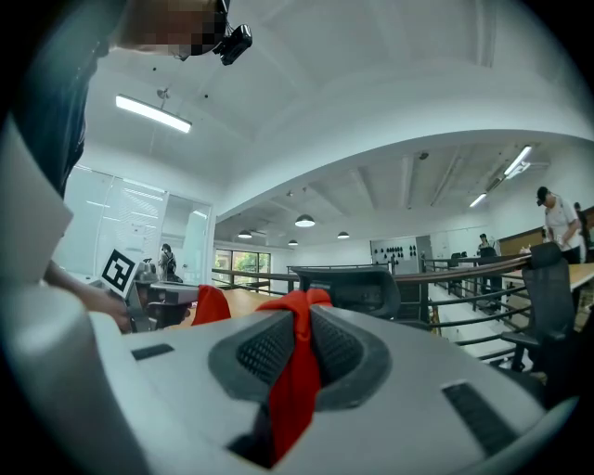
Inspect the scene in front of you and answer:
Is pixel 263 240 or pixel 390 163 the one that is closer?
pixel 390 163

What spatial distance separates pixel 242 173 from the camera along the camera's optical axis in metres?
2.763

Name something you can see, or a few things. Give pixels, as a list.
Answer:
- cloth (295,372)

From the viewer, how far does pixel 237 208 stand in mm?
2675

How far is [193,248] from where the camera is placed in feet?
9.134

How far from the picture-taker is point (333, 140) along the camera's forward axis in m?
1.535

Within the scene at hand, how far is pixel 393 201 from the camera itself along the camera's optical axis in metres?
5.713

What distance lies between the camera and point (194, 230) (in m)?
2.853

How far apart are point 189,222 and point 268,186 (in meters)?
2.409

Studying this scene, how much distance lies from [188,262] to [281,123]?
11.988 feet

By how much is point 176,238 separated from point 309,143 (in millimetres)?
3499

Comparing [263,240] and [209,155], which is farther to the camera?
[263,240]

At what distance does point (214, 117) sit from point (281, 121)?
1.342 metres

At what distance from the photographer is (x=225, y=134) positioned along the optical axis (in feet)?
8.001

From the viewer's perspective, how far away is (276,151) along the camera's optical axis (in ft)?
7.185

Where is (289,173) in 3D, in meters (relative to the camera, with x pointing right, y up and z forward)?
(-0.180, 0.901, 1.868)

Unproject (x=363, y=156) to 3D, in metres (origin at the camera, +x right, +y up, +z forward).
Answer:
(0.669, 0.880, 1.335)

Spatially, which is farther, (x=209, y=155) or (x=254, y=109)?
(x=209, y=155)
